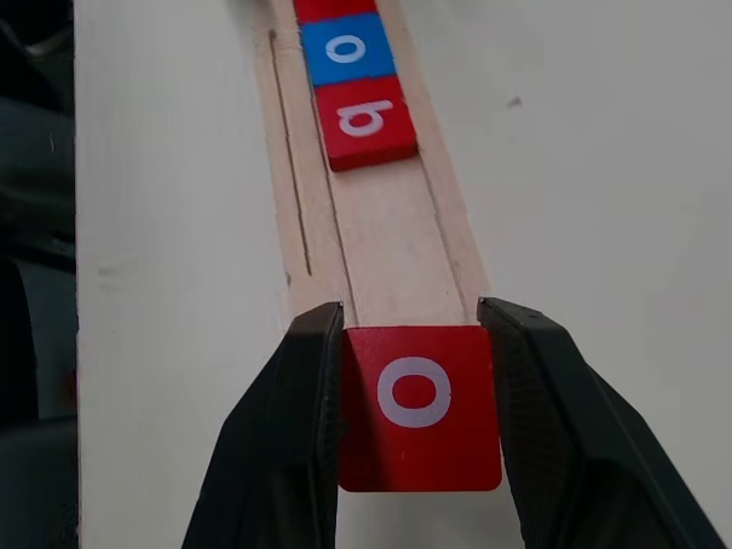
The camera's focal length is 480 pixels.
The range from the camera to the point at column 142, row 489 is 13.7 cm.
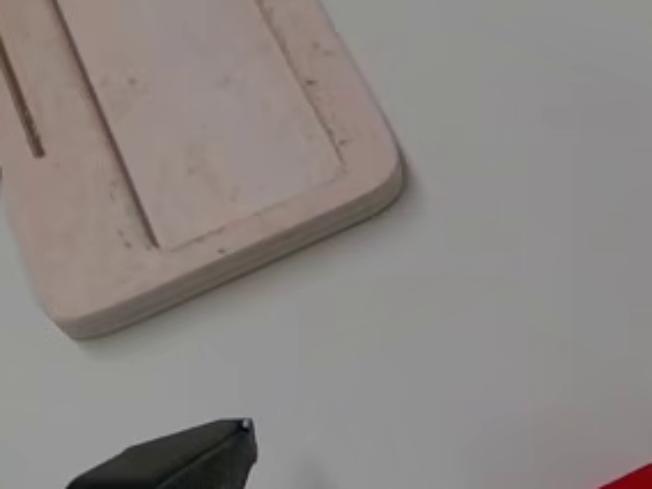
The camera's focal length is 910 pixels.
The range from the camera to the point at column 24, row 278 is 16.0 cm.
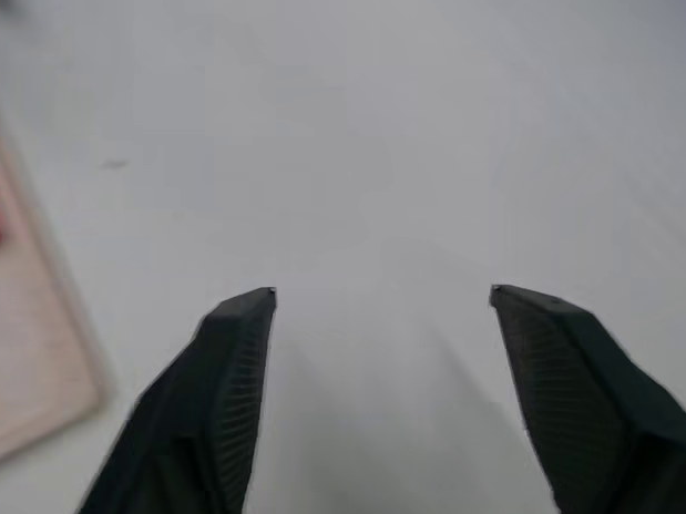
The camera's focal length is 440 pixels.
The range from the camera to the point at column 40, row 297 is 14.6 cm.
